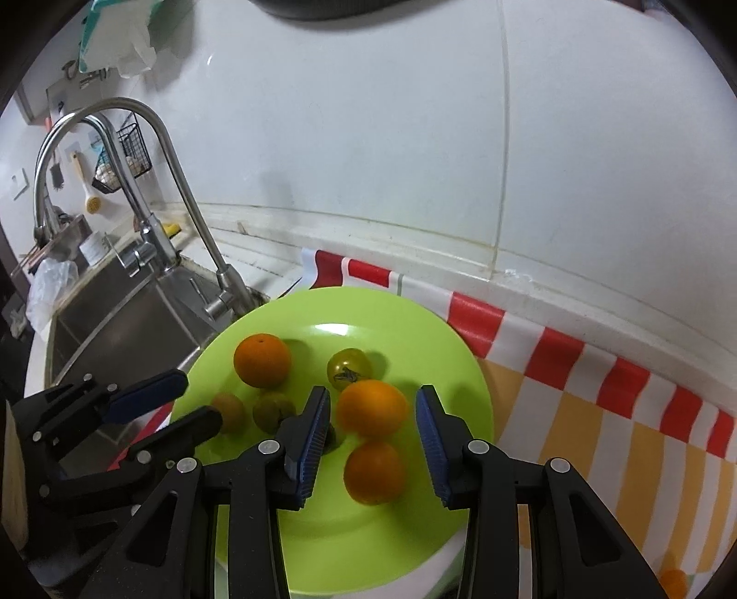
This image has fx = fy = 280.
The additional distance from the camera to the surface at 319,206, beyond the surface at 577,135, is 15cm.
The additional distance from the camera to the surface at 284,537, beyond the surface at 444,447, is 4cm.
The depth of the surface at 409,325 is 20cm.
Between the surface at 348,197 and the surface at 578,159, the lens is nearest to the surface at 578,159.
